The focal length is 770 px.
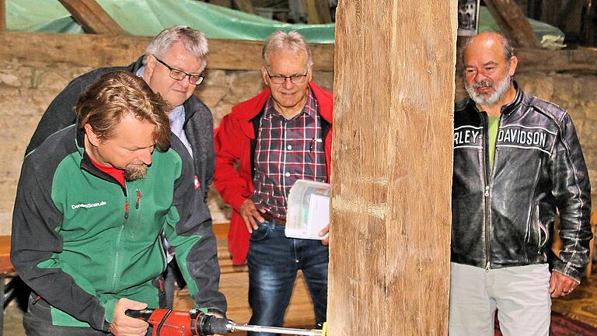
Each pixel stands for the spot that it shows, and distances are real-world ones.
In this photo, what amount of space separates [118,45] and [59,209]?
3.02 m

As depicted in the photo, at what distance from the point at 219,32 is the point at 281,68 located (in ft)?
7.37

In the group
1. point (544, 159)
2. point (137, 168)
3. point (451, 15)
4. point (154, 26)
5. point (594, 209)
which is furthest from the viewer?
point (594, 209)

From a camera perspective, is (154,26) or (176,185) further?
(154,26)

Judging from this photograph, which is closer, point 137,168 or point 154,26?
point 137,168

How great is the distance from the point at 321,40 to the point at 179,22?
1.06 m

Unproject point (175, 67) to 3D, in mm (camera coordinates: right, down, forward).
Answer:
(-481, -393, 3014)

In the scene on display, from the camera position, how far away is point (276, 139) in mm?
3535

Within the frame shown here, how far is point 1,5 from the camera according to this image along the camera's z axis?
4879mm

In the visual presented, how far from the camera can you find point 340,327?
2002mm

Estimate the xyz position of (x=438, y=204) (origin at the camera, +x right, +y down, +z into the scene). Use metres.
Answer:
(0.33, 0.09, 1.85)

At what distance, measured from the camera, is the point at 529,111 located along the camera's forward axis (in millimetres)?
3258

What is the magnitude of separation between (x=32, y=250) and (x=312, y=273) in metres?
1.48

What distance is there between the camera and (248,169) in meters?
3.68

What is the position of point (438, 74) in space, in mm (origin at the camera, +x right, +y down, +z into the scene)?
(330, -220, 1814)

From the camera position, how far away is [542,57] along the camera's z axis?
620cm

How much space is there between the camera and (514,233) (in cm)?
322

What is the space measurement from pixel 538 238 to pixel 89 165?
6.21ft

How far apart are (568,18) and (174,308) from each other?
4362 millimetres

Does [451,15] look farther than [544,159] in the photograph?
No

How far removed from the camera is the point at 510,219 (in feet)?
10.6

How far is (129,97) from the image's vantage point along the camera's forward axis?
2.28 meters

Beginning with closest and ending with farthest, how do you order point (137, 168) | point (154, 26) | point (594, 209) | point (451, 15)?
point (451, 15)
point (137, 168)
point (154, 26)
point (594, 209)
